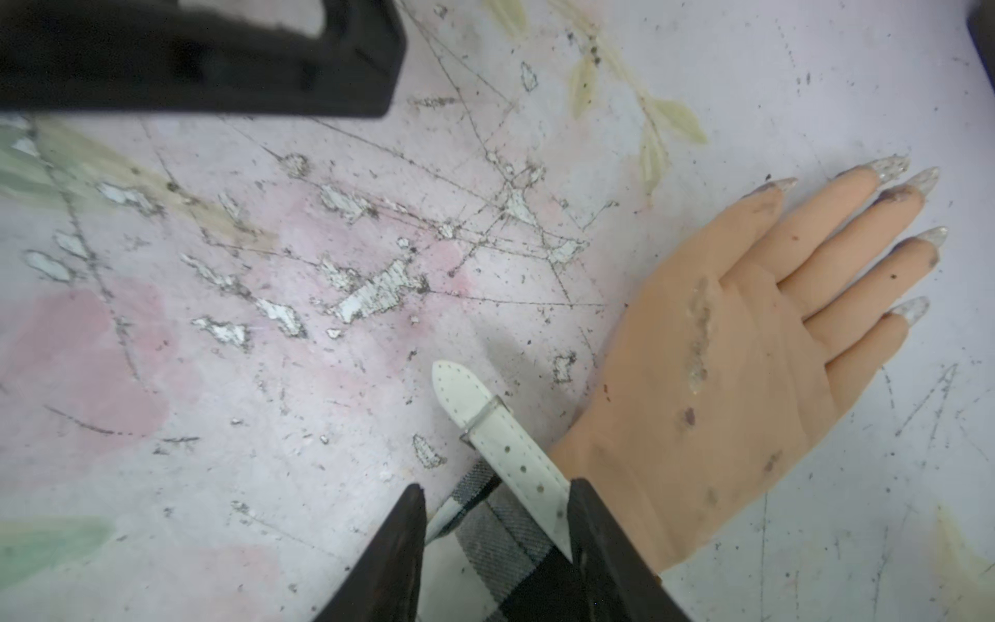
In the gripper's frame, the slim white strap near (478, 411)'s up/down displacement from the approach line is 13 mm up.
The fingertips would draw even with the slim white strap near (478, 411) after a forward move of 19 mm.
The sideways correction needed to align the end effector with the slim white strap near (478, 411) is 5 mm to the left.
